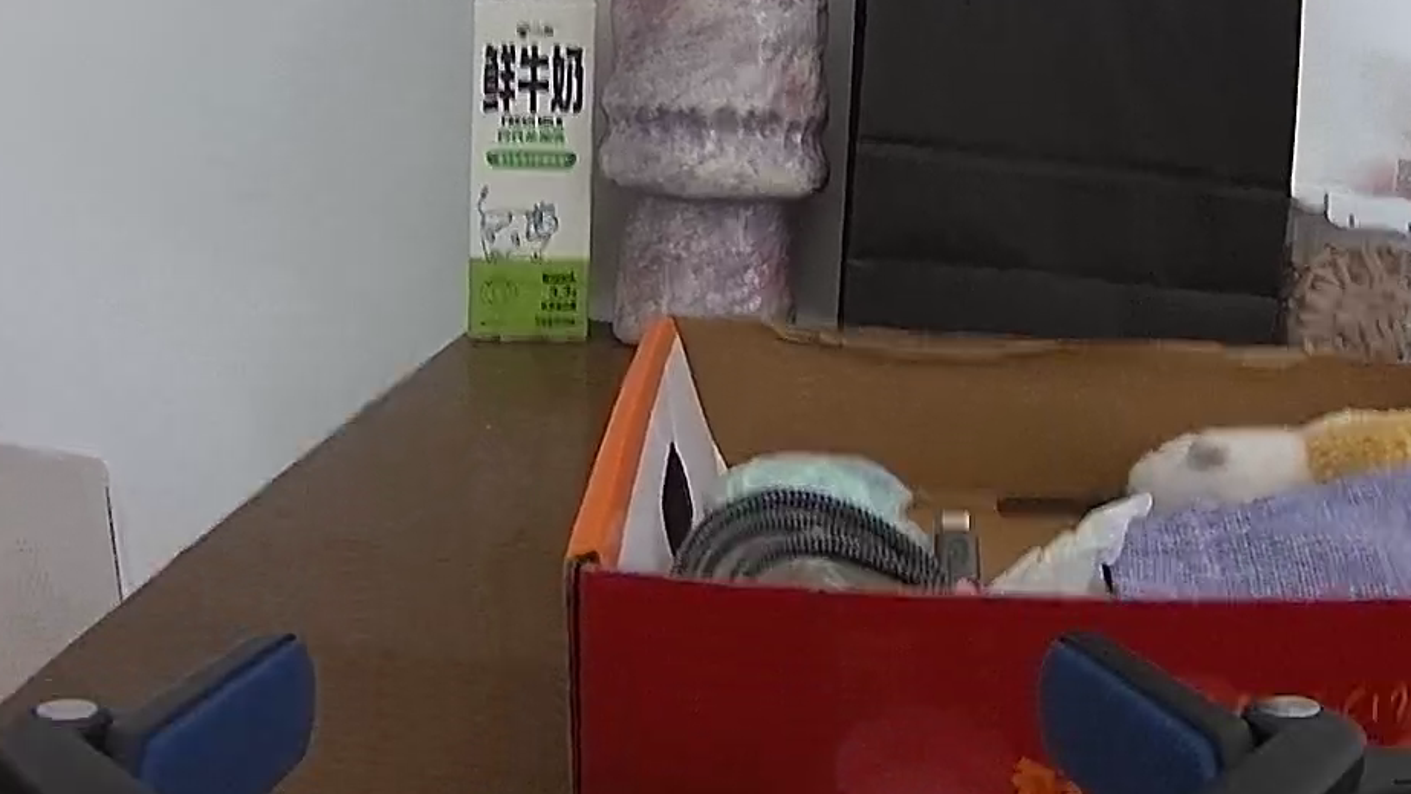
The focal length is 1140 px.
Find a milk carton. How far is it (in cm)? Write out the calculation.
Location: (531, 193)
Endpoints: (472, 143), (590, 146)
Size in pixels = √((590 − 472)² + (146 − 143)²) = 118 px
Actual size ≈ 6.9 cm
Depth = focal length × actual size ÷ size in pixels = 1140 × 6.9 ÷ 118 = 66.7 cm
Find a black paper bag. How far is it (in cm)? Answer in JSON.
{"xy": [1073, 83], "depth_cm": 59.4}
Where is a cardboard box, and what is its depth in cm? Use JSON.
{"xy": [794, 725], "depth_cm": 21.0}
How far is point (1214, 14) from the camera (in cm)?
56.8
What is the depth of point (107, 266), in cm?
81.8
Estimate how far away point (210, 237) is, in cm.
80.0
